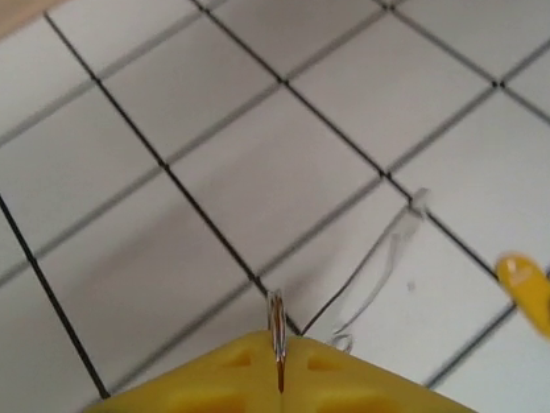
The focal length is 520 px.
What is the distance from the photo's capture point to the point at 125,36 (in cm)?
39.9

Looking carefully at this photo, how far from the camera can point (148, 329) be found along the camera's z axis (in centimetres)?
29.3

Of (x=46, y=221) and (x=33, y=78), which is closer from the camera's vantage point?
(x=46, y=221)

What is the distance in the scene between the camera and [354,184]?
12.41 inches

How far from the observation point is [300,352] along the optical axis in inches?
3.30

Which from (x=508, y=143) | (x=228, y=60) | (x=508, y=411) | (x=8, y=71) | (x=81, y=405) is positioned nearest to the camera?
(x=508, y=411)

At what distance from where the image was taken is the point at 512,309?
0.27m

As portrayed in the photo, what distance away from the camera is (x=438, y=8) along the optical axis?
368mm

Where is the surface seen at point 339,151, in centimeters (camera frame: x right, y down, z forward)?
(4.1, -3.5, 32.7)

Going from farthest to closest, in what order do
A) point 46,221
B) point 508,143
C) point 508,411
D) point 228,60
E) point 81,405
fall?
1. point 228,60
2. point 46,221
3. point 508,143
4. point 81,405
5. point 508,411

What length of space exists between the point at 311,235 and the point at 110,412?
241mm

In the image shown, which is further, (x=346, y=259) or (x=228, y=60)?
(x=228, y=60)

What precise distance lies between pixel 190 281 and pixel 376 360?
0.364 ft

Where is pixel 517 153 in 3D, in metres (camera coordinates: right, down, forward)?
(0.145, -0.032, 0.309)

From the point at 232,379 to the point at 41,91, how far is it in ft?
1.22

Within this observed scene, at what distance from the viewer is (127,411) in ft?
0.22

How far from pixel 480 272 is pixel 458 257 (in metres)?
0.01

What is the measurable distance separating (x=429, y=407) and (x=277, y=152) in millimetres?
272

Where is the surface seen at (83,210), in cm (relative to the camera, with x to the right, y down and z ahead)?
(-12.2, 0.2, 33.3)

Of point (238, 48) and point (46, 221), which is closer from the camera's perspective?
point (46, 221)

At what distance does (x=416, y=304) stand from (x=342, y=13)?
0.22 m

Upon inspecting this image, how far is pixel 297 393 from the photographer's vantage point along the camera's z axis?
0.07 meters

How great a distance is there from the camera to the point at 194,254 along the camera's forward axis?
31.0cm
